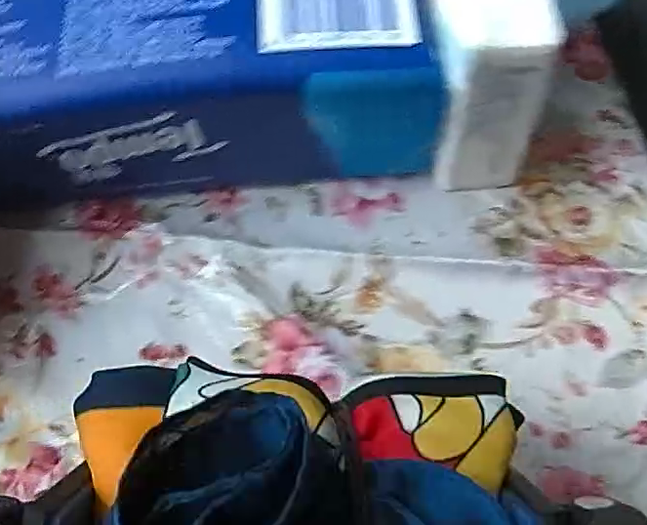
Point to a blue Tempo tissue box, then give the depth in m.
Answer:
(178, 52), 0.173 m

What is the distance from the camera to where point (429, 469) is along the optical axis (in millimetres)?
110

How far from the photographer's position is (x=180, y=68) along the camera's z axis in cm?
17.2

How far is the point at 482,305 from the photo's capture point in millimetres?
206

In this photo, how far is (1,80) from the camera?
0.571ft

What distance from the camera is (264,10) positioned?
0.577 ft

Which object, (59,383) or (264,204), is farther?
(264,204)

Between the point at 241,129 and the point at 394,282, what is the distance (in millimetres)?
62

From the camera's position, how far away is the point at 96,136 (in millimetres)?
186

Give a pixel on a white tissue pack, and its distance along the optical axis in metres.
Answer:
[490, 52], 0.158 metres

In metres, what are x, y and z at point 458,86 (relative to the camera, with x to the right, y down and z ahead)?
(0.033, -0.043, 0.170)

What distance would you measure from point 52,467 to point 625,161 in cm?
20.0

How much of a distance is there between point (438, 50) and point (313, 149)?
0.154ft

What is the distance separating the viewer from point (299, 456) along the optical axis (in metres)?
0.101

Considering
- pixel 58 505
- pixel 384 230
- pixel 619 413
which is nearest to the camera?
pixel 58 505

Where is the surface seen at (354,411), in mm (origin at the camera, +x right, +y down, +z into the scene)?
(5, 25, 123)

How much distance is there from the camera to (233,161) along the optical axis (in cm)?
20.5

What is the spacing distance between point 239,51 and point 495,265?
0.096 meters

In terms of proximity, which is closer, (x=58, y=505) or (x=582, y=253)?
(x=58, y=505)
